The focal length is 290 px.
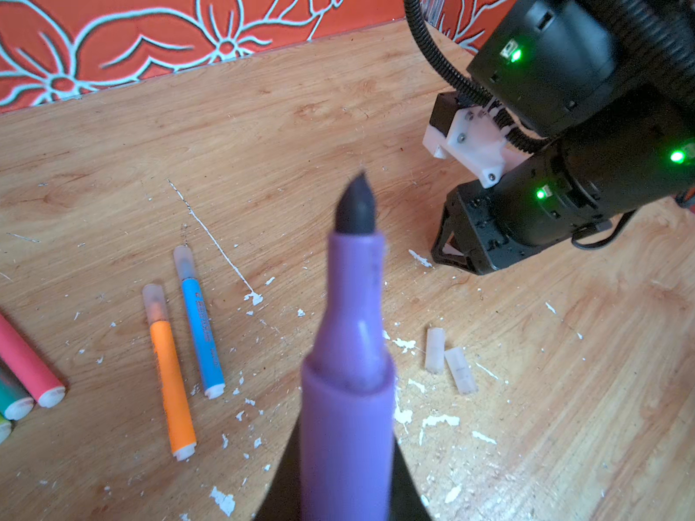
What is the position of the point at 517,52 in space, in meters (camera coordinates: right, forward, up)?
(0.081, 0.141, 0.093)

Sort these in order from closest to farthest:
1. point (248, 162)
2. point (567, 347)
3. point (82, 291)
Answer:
1. point (82, 291)
2. point (567, 347)
3. point (248, 162)

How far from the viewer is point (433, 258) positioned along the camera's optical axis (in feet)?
1.03

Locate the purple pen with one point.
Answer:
(348, 361)

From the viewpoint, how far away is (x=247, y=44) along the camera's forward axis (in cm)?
47.7

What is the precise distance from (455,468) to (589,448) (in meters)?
0.12

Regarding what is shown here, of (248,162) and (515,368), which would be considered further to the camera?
(248,162)

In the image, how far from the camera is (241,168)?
345 mm

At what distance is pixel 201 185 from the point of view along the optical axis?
0.33 metres

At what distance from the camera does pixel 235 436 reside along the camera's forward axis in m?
0.22

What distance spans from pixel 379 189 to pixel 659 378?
32.2cm

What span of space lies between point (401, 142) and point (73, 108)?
43.1cm

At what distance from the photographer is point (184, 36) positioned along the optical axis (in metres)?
0.42

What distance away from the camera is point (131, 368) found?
232mm

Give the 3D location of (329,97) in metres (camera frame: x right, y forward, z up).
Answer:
(-0.028, 0.434, 0.232)

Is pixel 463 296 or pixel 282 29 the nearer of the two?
pixel 463 296

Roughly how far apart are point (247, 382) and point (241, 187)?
20.0 centimetres

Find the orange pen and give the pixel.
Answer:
[172,384]

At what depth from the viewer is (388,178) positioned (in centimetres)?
37.1
